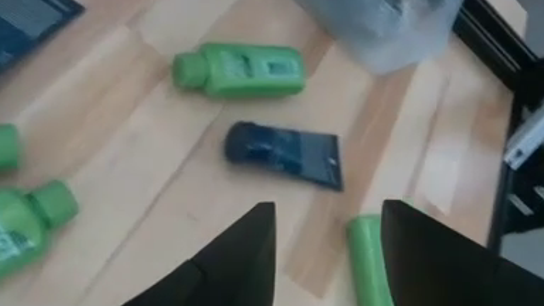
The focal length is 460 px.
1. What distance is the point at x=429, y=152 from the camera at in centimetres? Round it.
43 cm
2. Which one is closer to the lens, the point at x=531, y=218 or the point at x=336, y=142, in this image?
The point at x=336, y=142
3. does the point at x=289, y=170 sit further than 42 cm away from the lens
No
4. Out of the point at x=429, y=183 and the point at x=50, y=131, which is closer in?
The point at x=50, y=131
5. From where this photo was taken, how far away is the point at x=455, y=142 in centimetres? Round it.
46 cm
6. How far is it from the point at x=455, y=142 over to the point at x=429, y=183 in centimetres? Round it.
7 cm
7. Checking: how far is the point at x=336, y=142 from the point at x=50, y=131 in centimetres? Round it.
21 cm
